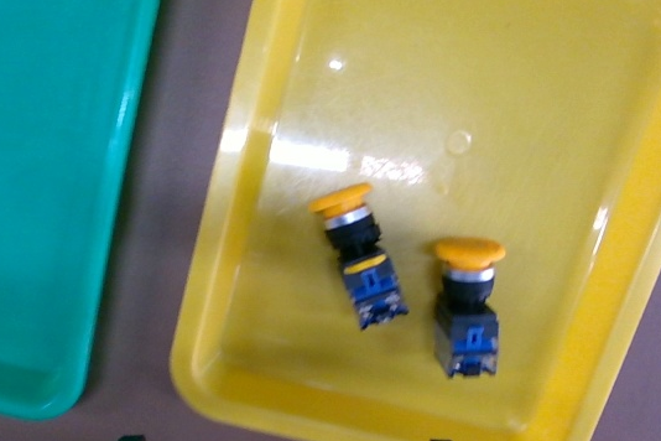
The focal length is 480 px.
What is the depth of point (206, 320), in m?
0.278
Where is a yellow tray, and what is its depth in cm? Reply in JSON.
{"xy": [534, 114], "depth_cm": 28.7}
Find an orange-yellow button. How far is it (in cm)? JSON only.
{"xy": [462, 253], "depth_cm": 27.4}
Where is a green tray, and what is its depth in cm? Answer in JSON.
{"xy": [36, 61], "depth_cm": 26.8}
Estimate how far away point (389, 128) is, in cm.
28.5
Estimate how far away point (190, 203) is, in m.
0.287
